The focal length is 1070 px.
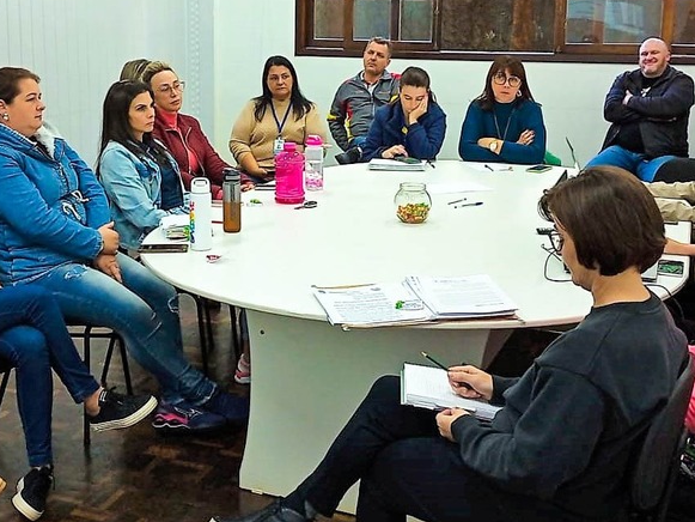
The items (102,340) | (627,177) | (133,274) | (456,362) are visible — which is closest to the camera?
(627,177)

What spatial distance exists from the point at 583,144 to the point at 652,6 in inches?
36.7

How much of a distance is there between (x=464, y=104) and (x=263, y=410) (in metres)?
4.57

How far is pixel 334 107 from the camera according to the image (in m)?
6.68

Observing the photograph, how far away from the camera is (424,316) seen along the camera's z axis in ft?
8.50

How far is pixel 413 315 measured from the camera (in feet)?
8.55

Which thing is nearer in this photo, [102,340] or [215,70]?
[102,340]

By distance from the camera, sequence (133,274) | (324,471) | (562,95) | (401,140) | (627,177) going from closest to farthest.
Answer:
(627,177) → (324,471) → (133,274) → (401,140) → (562,95)

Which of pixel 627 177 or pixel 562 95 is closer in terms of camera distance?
pixel 627 177

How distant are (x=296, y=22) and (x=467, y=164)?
2.60 metres

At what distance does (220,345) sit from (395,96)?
2.20m

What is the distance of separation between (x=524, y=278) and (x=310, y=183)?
67.7 inches

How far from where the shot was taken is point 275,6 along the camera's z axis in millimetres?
7648

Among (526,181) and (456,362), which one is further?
(526,181)

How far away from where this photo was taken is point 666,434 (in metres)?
1.96

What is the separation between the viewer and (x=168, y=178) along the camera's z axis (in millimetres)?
4283

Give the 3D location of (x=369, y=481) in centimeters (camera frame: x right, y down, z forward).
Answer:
(5, 47, 230)

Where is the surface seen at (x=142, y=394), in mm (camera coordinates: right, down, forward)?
(-748, 488, 3873)

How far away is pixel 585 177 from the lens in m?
2.00

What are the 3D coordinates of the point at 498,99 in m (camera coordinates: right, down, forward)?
(0.84, -0.90, 6.14)

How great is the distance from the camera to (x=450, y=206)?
423cm

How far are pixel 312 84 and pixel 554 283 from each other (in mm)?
4942

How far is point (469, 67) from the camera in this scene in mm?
7245
